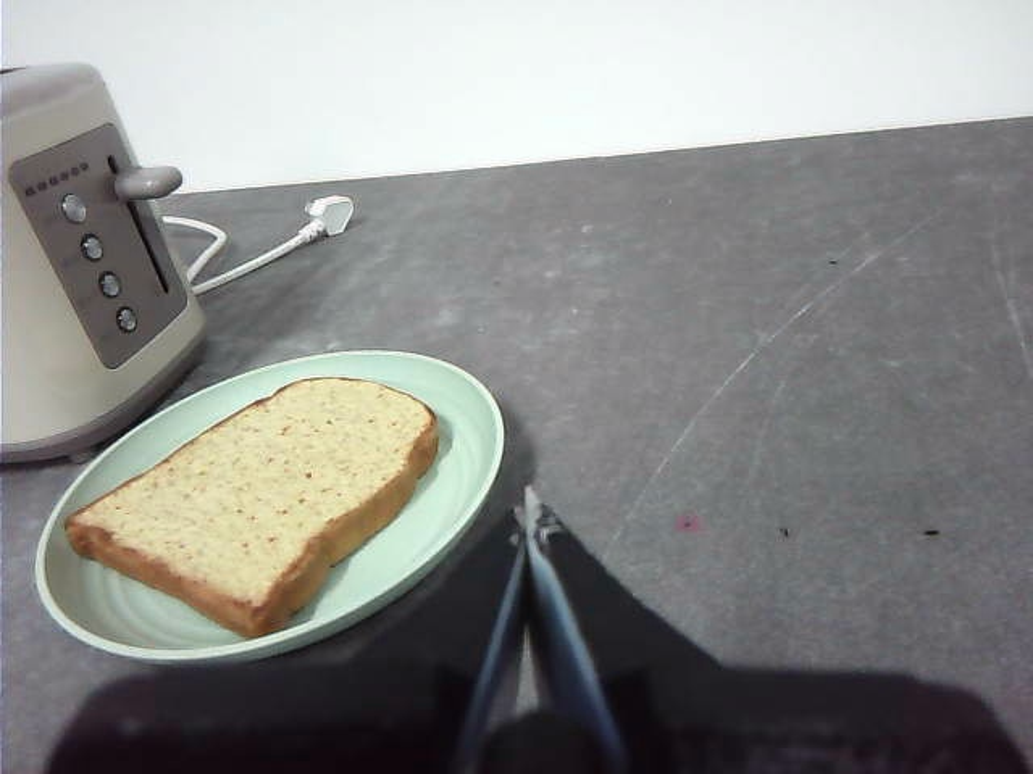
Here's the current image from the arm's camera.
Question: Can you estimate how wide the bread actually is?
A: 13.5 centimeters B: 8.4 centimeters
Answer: A

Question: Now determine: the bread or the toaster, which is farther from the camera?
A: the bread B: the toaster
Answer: B

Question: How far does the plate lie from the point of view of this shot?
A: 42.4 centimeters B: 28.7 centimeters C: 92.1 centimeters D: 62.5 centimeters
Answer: B

